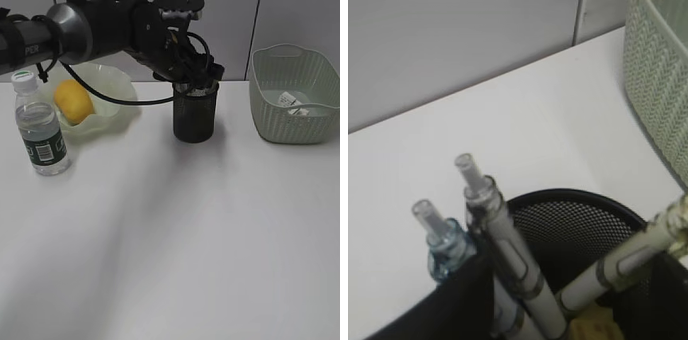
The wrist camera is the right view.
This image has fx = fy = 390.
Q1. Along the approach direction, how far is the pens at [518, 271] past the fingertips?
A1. ~1.8 cm

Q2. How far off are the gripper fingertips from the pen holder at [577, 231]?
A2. ~4.3 cm

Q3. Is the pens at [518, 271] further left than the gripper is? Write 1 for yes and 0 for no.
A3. 1

